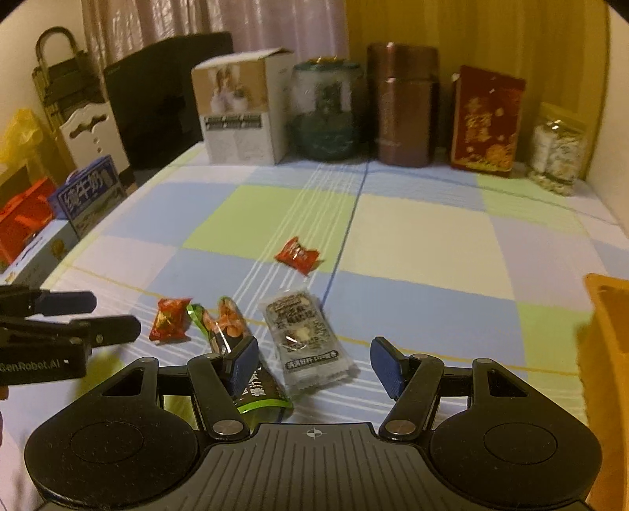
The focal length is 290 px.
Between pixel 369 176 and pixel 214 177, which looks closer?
pixel 369 176

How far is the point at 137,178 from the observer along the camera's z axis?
2.668ft

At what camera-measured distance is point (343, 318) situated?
0.228 metres

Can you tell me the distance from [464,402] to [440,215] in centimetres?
23.0

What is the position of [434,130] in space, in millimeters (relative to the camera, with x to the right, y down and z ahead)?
(188, -220, 391)

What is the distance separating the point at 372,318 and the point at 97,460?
0.207m

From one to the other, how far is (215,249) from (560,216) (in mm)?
462

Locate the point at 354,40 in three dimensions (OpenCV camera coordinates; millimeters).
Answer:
(68, -386, 376)

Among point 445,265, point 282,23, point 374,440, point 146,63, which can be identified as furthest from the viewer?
point 282,23

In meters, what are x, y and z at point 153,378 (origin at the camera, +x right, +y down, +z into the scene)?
(-0.046, 0.031, 0.072)

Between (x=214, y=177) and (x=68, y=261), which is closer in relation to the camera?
(x=68, y=261)

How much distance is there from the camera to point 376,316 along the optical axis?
0.226m

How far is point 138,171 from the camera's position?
0.793 meters

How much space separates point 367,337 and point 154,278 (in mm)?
220

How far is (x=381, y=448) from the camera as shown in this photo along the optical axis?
0.167 feet

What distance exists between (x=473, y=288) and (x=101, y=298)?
0.375 metres

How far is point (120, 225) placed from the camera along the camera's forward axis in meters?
0.364

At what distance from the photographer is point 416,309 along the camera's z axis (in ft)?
0.742

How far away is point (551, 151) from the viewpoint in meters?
0.317

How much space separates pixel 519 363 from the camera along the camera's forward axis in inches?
6.90

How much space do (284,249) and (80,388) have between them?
0.784ft

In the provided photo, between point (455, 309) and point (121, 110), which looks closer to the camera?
point (455, 309)

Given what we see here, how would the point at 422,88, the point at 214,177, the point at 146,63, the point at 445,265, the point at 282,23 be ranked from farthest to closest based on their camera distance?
the point at 282,23 > the point at 146,63 > the point at 214,177 > the point at 422,88 > the point at 445,265
